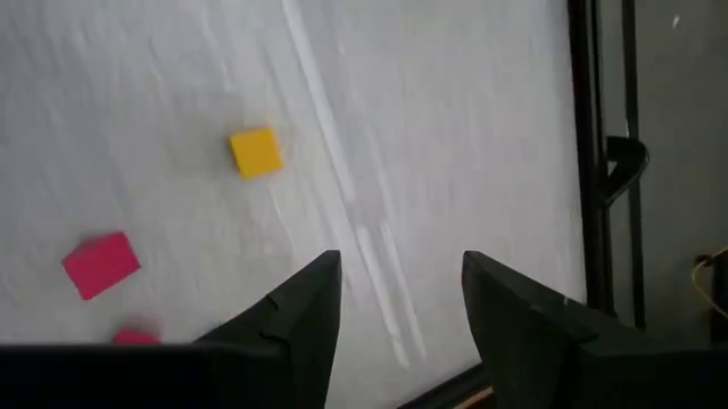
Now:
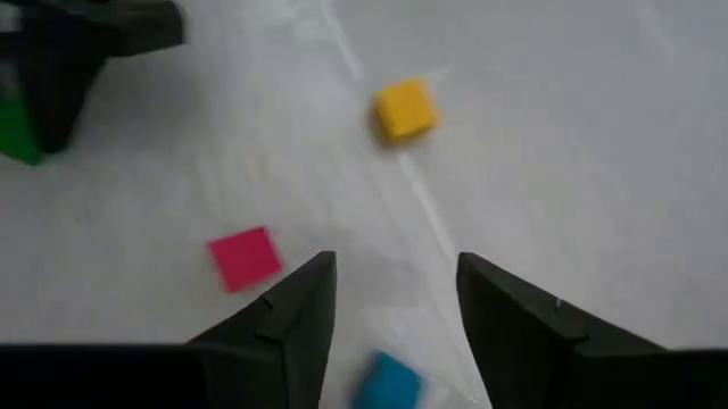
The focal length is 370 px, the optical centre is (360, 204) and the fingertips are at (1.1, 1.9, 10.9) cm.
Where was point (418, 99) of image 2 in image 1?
[269, 146]
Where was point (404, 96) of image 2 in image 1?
[256, 143]
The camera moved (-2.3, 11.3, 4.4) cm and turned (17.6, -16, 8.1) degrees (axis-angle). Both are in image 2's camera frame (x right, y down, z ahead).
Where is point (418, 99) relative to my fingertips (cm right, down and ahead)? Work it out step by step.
In image 1: (269, 146)
Lens distortion: small
Corrected for the turn = (269, 146) rotated by (-17.6, 16, -8.1) degrees = (375, 267)
Parallax in y = 267 - 99 = 168 px
Pixels from centre = 267 - 204 = 63 px
Depth = (focal length * move down - pixels from centre * move ahead) / parallax = (370 * 11.3 - 63 * 4.4) / 168 = (4181 - 277.2) / 168 = 3903.8 / 168 = 23.2 cm
Right of the camera = (x - centre x) * depth / focal length = (418 - 360) * 23.2 / 370 = 3.6 cm
Down from the camera = (y - centre y) * depth / focal length = (99 - 204) * 23.2 / 370 = -6.6 cm
Offset = (right, down, depth) - fingertips = (3.6, -6.6, 23.2) - (1.1, 1.9, 10.9) = (2.5, -8.5, 12.3) cm
Would closing now pinch that exact spot? no
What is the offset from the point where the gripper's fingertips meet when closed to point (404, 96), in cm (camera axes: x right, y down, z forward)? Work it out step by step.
In image 1: (256, 143)
Lens distortion: small
Corrected for the turn = (256, 143) rotated by (-17.6, 16, -8.1) degrees = (363, 266)
Parallax in y = 266 - 96 = 170 px
Pixels from centre = 266 - 204 = 62 px
Depth = (focal length * move down - pixels from centre * move ahead) / parallax = (370 * 11.3 - 62 * 4.4) / 170 = (4181 - 272.8) / 170 = 3908.2 / 170 = 23.0 cm
Right of the camera = (x - centre x) * depth / focal length = (404 - 360) * 23.0 / 370 = 2.7 cm
Down from the camera = (y - centre y) * depth / focal length = (96 - 204) * 23.0 / 370 = -6.7 cm
Offset = (right, down, depth) - fingertips = (2.7, -6.7, 23.0) - (1.1, 1.9, 10.9) = (1.6, -8.6, 12.1) cm
Would closing now pinch that exact spot? no
